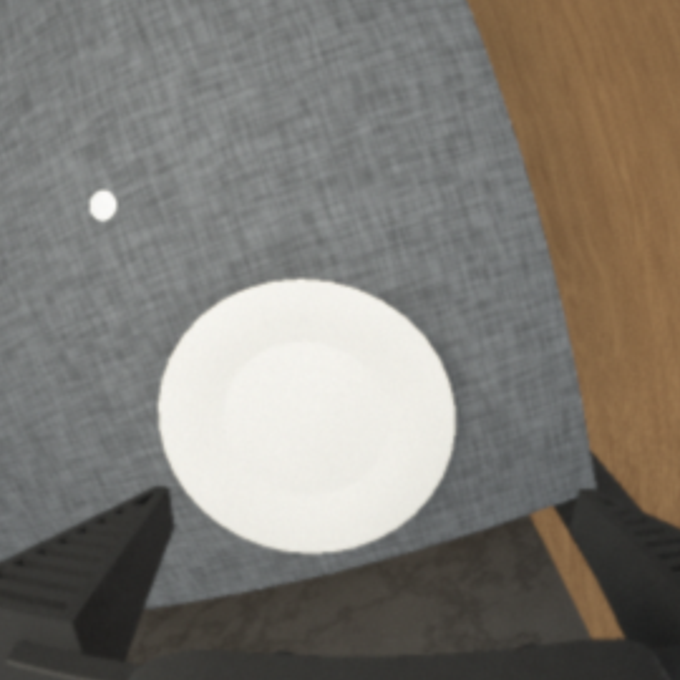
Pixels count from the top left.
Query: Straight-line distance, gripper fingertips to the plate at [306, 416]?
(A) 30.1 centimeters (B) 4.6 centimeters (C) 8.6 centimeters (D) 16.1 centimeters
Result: A
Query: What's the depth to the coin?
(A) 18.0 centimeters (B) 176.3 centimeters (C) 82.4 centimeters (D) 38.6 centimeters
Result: D
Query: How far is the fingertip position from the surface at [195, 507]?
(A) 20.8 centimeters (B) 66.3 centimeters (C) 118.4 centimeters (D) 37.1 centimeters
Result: D
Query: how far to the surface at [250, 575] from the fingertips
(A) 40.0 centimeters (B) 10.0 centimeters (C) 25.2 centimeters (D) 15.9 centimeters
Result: A
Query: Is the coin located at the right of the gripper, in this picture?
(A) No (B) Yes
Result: A
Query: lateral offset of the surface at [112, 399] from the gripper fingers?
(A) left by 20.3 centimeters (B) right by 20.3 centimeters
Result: A
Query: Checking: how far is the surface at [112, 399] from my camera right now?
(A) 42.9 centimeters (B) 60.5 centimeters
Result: A
